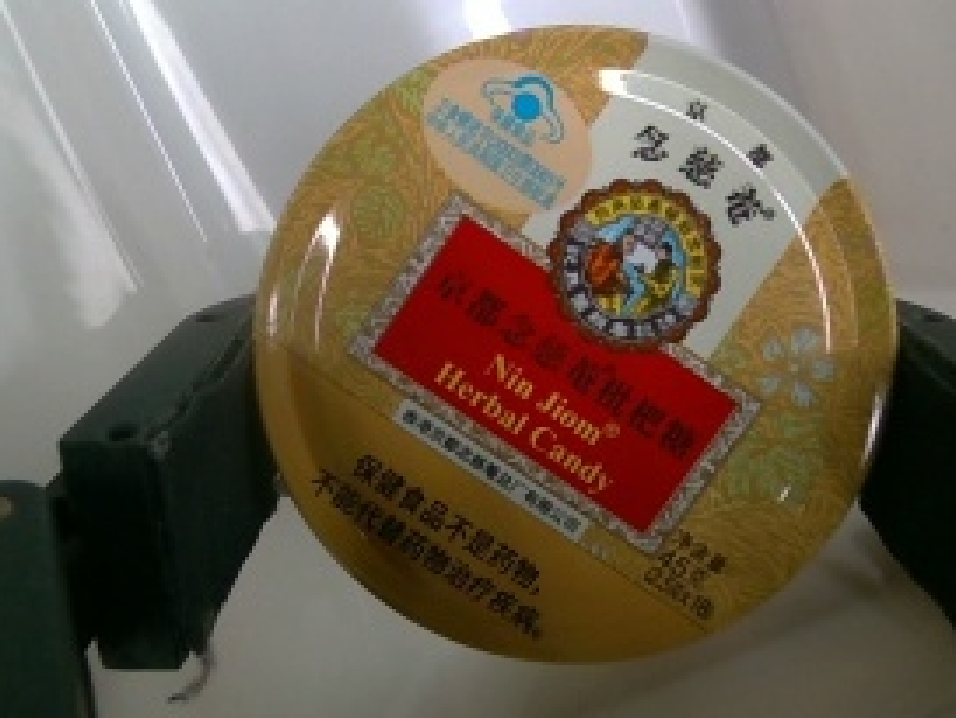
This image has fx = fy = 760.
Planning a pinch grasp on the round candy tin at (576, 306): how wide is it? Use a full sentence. The estimated width of the round candy tin at (576, 306) is 6.5cm.
